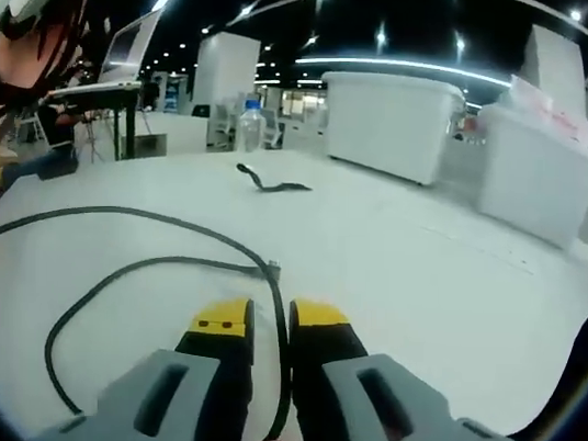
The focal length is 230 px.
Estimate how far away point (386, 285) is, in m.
0.172
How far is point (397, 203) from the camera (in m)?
0.391
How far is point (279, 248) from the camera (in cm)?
21.5
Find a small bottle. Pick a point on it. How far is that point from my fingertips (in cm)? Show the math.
Where the fingertips would meet: pixel (298, 283), depth ~ 12.8 cm
Small bottle: pixel (252, 124), depth ~ 46.0 cm
Ahead = object depth - fingertip depth = 46.0 - 12.8 = 33.2 cm
Right of the fingertips ~ -6.5 cm
Down from the fingertips ~ -18.6 cm
Total distance = sqrt(ahead**2 + right**2 + down**2) = sqrt(33.2**2 + (-6.5)**2 + (-18.6)**2) = 38.6 cm
